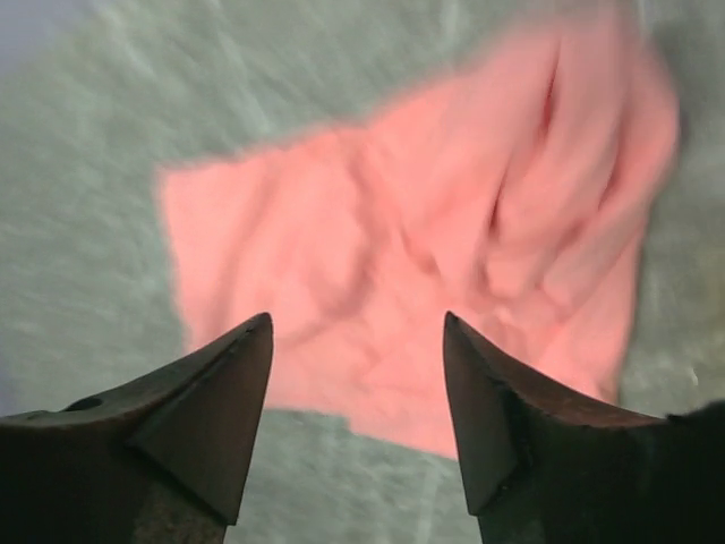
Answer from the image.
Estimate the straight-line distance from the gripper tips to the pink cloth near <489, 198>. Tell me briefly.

Close to 21.7 centimeters.

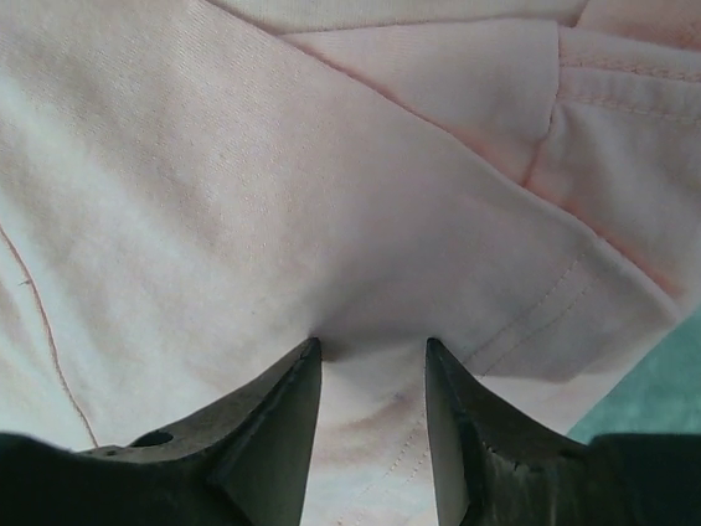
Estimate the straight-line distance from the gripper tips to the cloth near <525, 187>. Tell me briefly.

Close to 6.5 centimeters.

